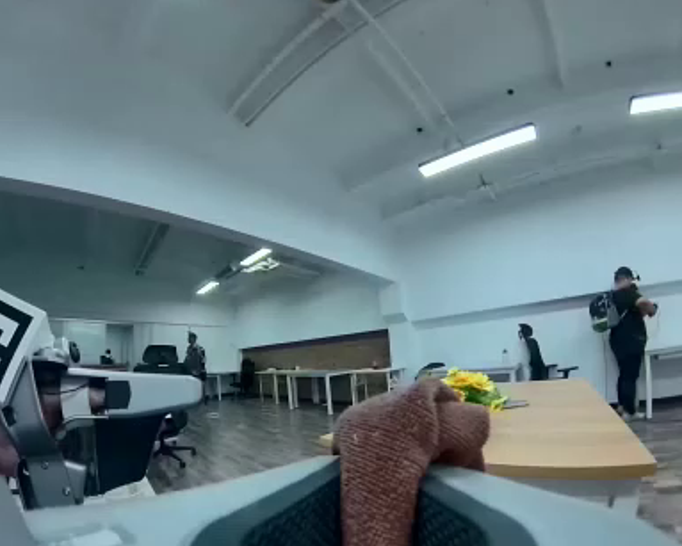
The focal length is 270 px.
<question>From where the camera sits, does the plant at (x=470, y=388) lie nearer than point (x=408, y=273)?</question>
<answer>Yes</answer>
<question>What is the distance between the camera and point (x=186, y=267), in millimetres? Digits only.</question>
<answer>6160</answer>
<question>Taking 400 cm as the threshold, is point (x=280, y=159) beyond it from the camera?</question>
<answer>No</answer>
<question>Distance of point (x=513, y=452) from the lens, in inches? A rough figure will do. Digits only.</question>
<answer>16</answer>
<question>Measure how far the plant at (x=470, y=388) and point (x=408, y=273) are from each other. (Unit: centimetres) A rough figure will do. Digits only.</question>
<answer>378</answer>
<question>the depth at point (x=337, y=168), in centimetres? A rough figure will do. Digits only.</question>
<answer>361</answer>
